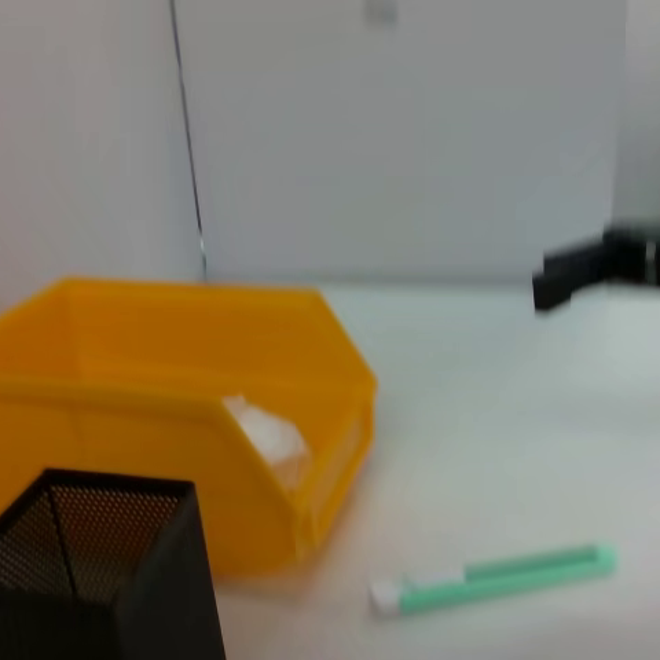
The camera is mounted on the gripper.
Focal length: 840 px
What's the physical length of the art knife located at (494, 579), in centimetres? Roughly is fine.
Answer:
It comes to about 13 centimetres.
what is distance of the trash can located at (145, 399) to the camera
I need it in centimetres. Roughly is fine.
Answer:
Close to 40 centimetres.
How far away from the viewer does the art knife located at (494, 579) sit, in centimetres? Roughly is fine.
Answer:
Approximately 41 centimetres.
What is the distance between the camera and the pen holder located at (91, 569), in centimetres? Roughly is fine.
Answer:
The camera is 38 centimetres from the pen holder located at (91, 569).
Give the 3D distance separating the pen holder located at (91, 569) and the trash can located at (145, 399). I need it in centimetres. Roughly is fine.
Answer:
Around 8 centimetres, point to point.
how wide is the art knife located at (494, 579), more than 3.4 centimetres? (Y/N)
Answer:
N
